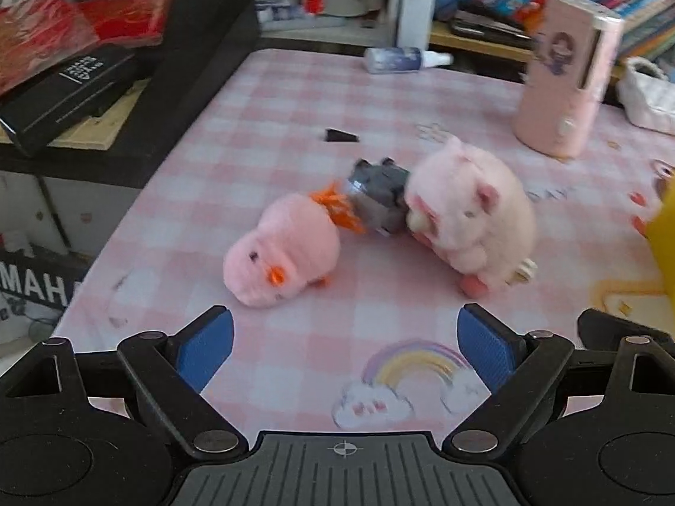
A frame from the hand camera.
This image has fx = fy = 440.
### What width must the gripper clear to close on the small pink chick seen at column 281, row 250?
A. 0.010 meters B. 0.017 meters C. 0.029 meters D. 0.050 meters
D. 0.050 meters

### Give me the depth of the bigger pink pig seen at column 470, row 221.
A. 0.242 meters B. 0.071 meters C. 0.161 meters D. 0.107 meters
A. 0.242 meters

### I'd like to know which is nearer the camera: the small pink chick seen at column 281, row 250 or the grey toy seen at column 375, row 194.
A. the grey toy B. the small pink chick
B. the small pink chick

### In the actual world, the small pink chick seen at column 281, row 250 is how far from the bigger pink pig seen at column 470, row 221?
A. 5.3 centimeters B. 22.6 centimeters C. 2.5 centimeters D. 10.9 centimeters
D. 10.9 centimeters

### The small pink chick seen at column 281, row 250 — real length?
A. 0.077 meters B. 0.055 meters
A. 0.077 meters

